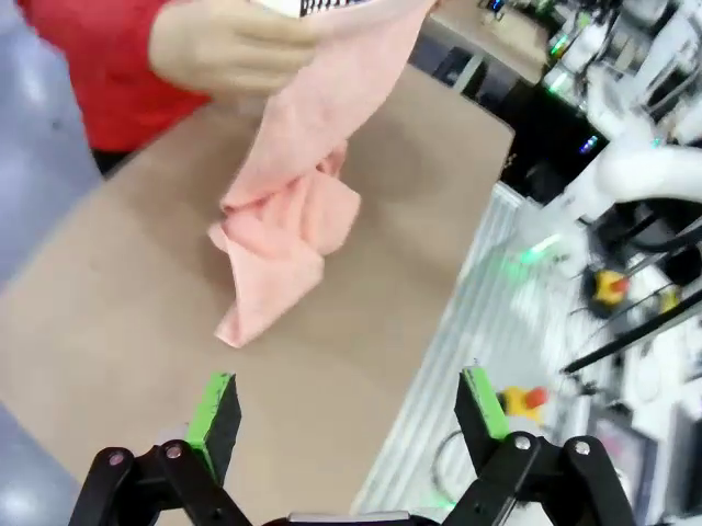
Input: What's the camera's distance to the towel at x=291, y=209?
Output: 530 mm
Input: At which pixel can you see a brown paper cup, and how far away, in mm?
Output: I don't see any brown paper cup in this image.
